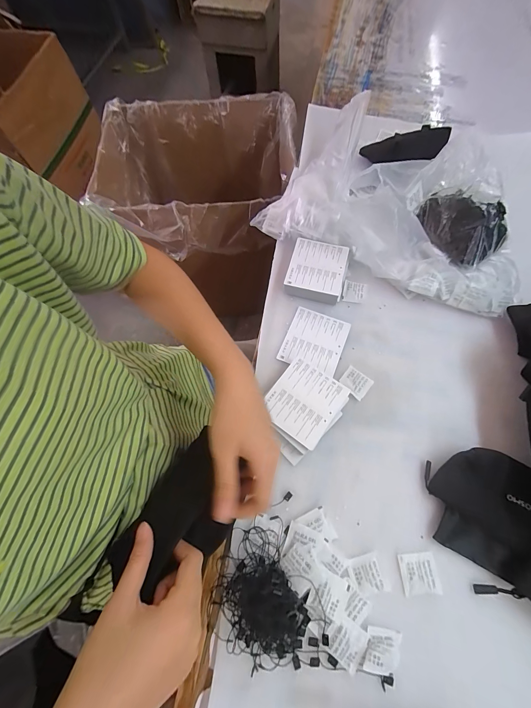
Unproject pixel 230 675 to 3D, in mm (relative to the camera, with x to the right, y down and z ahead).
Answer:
(-35, 339, 304)

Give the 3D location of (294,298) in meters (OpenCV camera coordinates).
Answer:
(0.052, -0.094, 0.483)

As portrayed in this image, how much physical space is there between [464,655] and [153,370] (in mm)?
485

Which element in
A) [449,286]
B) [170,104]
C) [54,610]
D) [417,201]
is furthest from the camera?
[170,104]

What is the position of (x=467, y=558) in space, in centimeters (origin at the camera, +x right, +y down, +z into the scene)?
(24.2, 24.3, 33.0)

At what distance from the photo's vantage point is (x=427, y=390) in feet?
1.347

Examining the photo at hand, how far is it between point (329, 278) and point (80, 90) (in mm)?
1601

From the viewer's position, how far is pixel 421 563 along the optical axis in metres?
0.329

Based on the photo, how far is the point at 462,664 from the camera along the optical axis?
0.298 meters

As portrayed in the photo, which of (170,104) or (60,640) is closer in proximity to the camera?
(60,640)

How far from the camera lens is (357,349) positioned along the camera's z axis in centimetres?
44.1

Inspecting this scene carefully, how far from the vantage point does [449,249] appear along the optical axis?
0.462 metres

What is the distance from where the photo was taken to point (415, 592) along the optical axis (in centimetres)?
31.9

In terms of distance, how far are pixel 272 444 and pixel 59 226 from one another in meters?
0.257

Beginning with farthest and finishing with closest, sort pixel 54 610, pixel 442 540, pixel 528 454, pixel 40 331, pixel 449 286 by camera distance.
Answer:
pixel 449 286 → pixel 528 454 → pixel 442 540 → pixel 54 610 → pixel 40 331

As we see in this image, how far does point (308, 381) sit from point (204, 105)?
111.5cm

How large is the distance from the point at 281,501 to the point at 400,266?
15.69 inches

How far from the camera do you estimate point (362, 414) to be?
40.4 centimetres

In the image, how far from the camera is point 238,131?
1040 millimetres

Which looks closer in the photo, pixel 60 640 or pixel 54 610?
pixel 54 610

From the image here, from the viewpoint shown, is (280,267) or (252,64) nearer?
(280,267)

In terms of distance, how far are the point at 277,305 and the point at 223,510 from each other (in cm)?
32.1

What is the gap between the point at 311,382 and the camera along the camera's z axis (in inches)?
15.73
